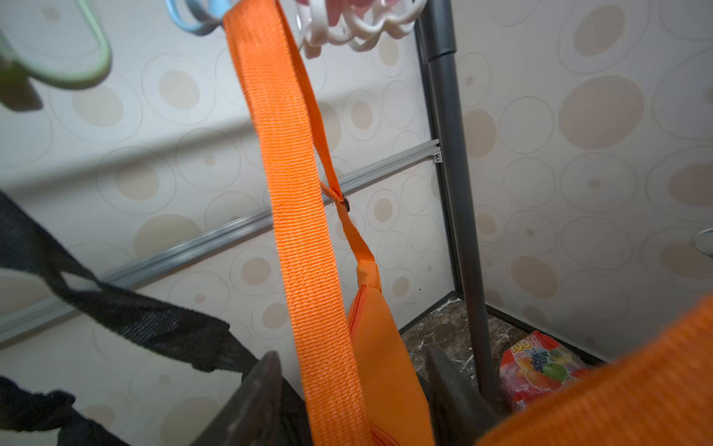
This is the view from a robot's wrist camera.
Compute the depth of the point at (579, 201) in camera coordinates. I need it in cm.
approx. 47.9 cm
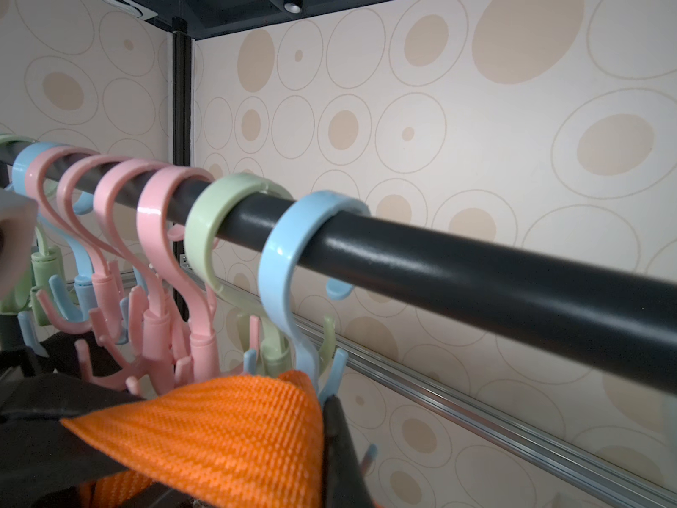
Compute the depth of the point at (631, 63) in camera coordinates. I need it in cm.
approx. 30.6 cm
